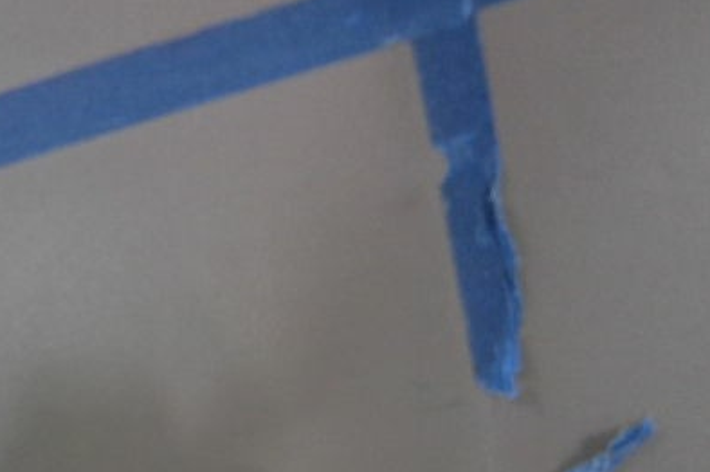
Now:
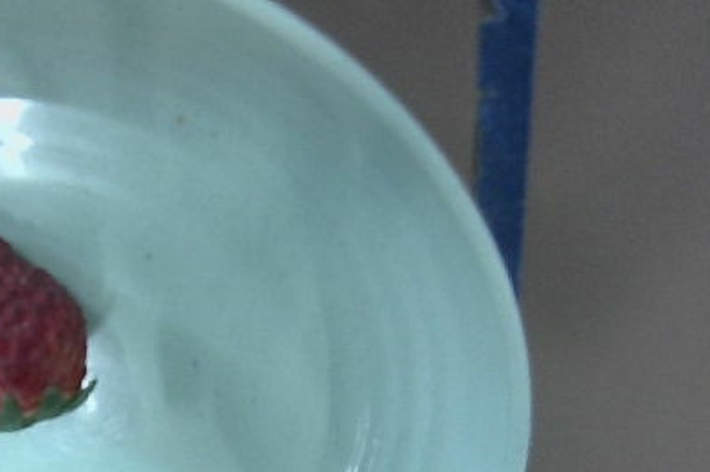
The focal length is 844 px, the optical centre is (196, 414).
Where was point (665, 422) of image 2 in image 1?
out of view
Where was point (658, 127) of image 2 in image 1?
out of view
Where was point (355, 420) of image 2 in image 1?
out of view
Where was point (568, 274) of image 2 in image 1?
out of view
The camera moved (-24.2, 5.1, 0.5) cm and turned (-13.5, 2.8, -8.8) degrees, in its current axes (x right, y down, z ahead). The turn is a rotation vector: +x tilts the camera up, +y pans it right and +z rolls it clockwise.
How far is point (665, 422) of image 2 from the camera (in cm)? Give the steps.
Same point in image 1: out of view, so can't triangulate
Estimated depth ≈ 19.0 cm
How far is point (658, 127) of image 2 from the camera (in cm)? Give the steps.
Same point in image 1: out of view, so can't triangulate
Estimated depth ≈ 15.5 cm
